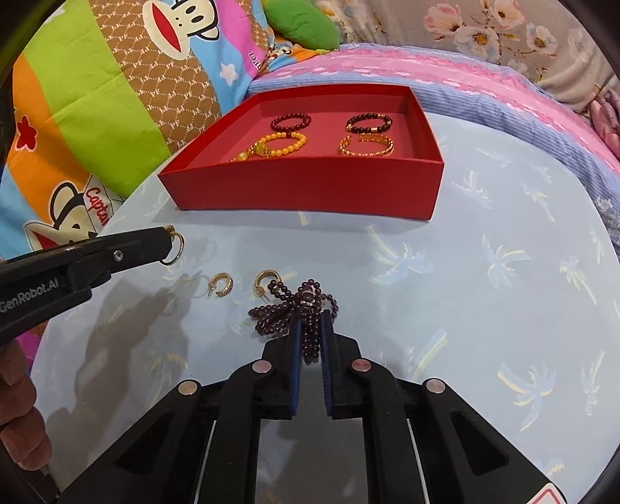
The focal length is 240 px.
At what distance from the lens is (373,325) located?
12.6 cm

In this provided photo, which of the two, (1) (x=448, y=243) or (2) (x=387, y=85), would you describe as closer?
(1) (x=448, y=243)

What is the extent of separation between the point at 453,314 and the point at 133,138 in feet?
1.49

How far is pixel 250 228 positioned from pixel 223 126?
179 millimetres

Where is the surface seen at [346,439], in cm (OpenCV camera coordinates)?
(1.7, 8.7, 9.3)

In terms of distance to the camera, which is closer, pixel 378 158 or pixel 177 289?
pixel 378 158

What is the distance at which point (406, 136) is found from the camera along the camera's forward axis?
0.24 m

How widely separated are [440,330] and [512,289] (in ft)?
0.21

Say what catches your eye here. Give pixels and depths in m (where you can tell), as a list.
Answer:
- dark bead strand [297, 306]
- table [484, 295]: 0.121 m

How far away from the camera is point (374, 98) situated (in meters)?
0.28

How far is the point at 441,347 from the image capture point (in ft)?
0.36

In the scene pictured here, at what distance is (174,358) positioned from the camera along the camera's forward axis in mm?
130

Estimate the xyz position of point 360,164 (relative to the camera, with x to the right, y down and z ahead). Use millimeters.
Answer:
(31, -60, 139)

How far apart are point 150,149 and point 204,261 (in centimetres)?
28.5

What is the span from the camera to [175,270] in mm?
175

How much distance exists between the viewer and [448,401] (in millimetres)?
56

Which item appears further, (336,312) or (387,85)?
(387,85)

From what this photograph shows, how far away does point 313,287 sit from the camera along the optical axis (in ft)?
0.46
